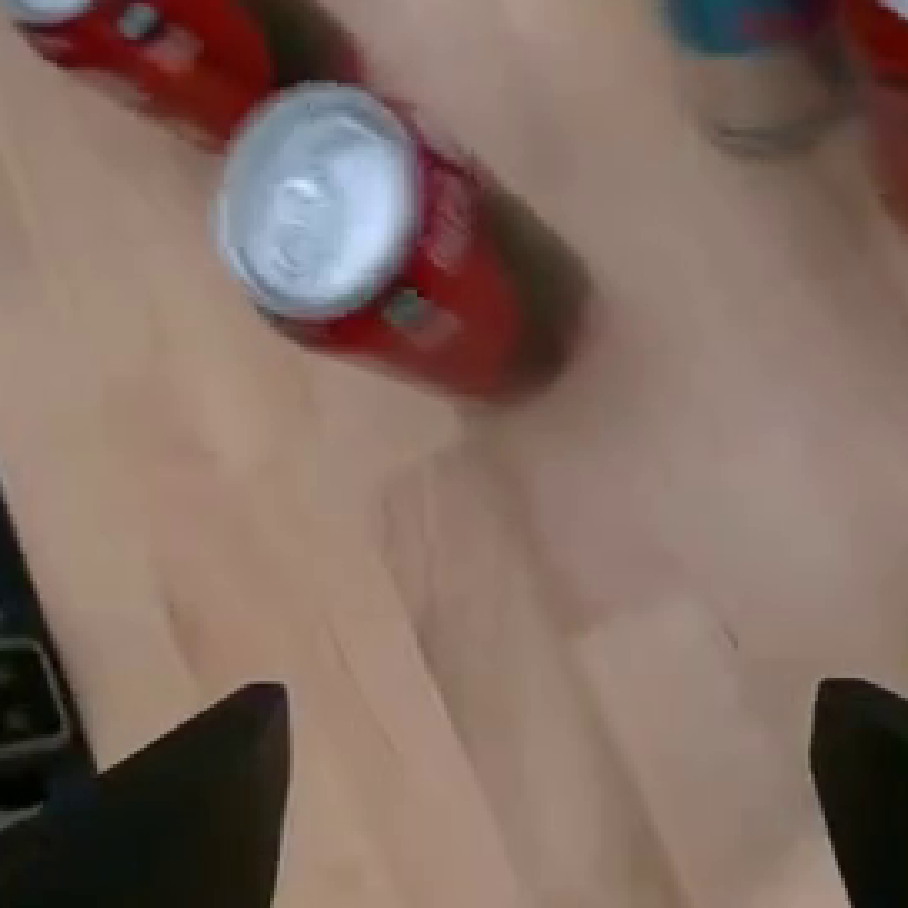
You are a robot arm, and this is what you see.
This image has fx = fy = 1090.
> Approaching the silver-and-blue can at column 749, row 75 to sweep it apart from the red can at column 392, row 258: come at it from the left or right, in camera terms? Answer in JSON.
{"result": "left"}
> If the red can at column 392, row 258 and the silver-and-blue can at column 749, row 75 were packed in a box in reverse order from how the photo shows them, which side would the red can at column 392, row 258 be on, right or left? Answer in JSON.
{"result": "right"}
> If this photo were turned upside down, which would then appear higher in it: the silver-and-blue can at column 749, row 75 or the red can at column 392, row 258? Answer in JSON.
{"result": "the red can"}
